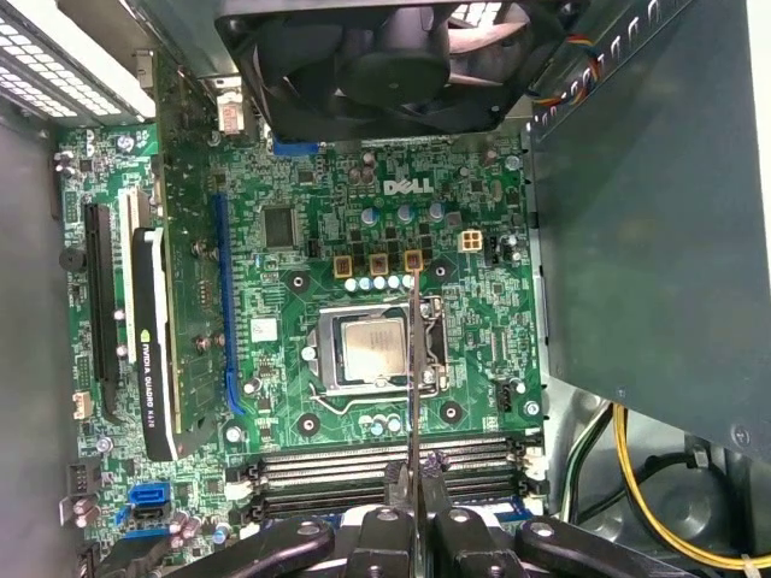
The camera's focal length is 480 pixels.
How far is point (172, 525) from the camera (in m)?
0.234
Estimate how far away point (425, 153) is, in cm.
25.5
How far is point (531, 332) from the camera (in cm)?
25.7
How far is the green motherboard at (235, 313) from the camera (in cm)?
25.1
